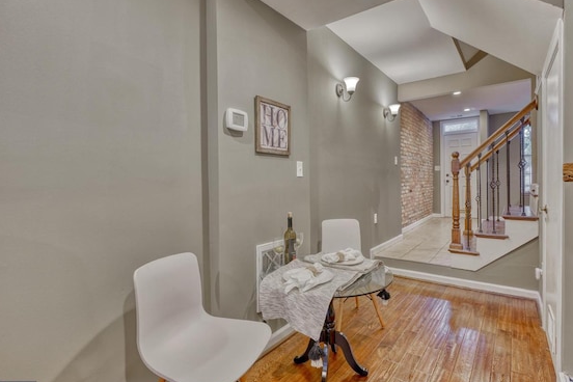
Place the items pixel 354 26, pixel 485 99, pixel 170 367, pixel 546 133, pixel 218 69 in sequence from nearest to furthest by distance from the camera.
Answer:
pixel 170 367
pixel 218 69
pixel 546 133
pixel 354 26
pixel 485 99

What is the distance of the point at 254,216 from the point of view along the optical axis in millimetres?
2039

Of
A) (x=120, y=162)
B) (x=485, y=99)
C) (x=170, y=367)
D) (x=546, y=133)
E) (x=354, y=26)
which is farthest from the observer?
(x=485, y=99)

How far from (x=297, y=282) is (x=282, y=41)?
178cm

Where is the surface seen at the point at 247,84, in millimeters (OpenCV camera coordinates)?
(-260, -721, 1960)

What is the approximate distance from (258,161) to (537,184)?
286 cm

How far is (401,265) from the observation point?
11.9ft

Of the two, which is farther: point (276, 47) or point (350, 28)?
point (350, 28)

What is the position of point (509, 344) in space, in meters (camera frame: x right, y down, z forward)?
(1.66, 1.14, 2.13)

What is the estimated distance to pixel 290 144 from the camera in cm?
229

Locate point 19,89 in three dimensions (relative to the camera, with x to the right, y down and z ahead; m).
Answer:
(-1.02, -0.39, 1.14)

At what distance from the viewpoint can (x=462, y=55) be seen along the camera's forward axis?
11.6ft

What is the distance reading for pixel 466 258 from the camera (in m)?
3.20

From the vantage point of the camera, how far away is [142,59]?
1520 millimetres

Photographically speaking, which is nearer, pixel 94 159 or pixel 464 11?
pixel 94 159

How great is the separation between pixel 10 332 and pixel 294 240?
147cm

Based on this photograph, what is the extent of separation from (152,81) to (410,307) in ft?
9.28

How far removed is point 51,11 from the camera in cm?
122

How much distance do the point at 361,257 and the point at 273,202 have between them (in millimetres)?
739

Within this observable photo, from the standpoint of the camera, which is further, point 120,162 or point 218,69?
point 218,69

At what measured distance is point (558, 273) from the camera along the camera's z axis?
1.55 m

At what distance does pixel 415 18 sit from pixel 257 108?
1.94 metres

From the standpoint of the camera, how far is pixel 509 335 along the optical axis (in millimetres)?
2244
